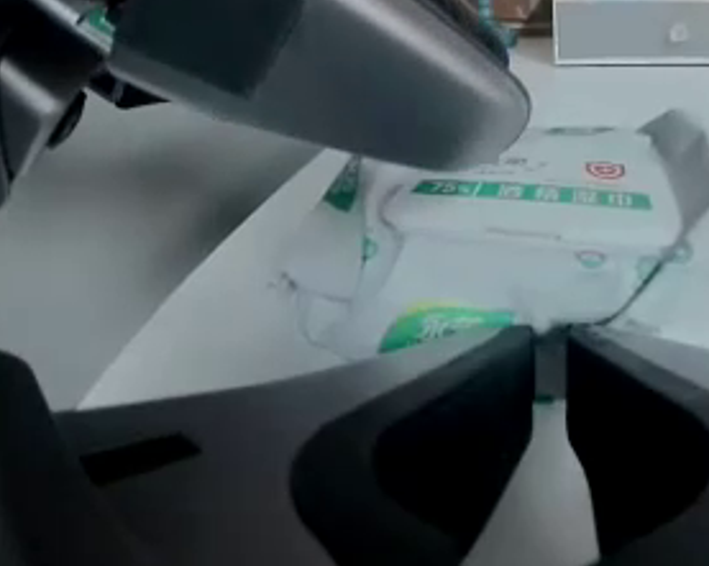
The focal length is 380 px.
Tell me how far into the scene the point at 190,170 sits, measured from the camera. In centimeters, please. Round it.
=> 41 cm
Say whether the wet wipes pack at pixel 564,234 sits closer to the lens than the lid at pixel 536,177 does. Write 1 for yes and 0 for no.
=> 1
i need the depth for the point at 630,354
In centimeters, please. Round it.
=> 8 cm
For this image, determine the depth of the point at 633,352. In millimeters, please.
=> 82 mm
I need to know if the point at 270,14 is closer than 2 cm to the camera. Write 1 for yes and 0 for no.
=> 0
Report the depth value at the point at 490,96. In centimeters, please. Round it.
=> 6 cm
